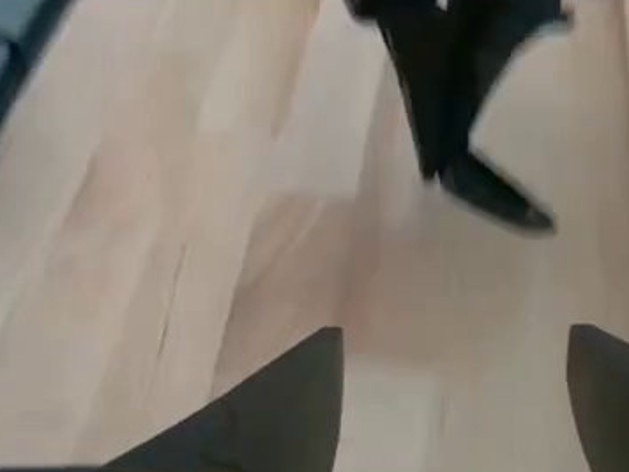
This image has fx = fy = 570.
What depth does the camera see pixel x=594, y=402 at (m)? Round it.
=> Around 0.09 m.
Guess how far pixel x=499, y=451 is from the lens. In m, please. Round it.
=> Pixel x=499, y=451 sits about 0.22 m away.
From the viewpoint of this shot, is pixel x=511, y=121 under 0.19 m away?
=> no
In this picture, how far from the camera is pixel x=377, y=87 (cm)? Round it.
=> Roughly 32 cm.
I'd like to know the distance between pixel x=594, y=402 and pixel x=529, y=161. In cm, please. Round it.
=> 21 cm or so.
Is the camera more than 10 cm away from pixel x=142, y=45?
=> yes
